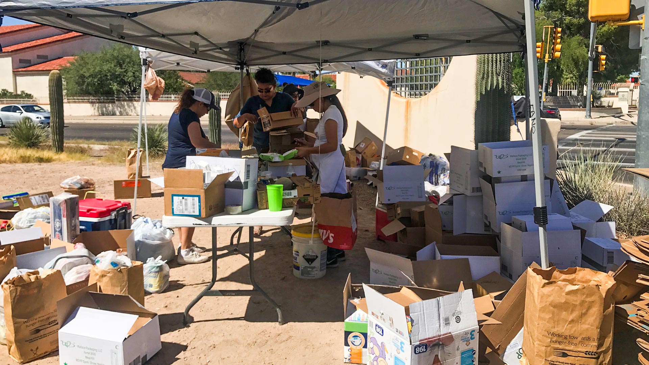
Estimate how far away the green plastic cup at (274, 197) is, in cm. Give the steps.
Opposite edges: (274, 184), (274, 211)
Actual span: about 19.5 cm
Span in pixels = 211 - 184 = 27 px
Focal length: about 480 px
Depth = focal length * actual span / span in pixels = 480 * 19.5 / 27 = 346.7 cm
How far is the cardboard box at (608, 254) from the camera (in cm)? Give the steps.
Opposite edges: (581, 257), (630, 258)
Actual span: about 36.5 cm
Span in pixels = sqrt((630 - 581)^2 + (258 - 257)^2) = 49 px
Depth = focal length * actual span / span in pixels = 480 * 36.5 / 49 = 357.6 cm
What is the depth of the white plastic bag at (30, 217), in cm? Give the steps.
Opposite edges: (10, 222), (49, 212)
Actual span: about 39.8 cm
Span in pixels = sqrt((49 - 10)^2 + (222 - 212)^2) = 40 px
Depth = focal length * actual span / span in pixels = 480 * 39.8 / 40 = 477.6 cm
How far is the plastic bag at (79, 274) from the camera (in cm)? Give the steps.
Opposite edges: (63, 275), (92, 266)
Actual span: about 23.4 cm
Span in pixels = sqrt((92 - 63)^2 + (275 - 266)^2) = 30 px
Depth = focal length * actual span / span in pixels = 480 * 23.4 / 30 = 374.4 cm
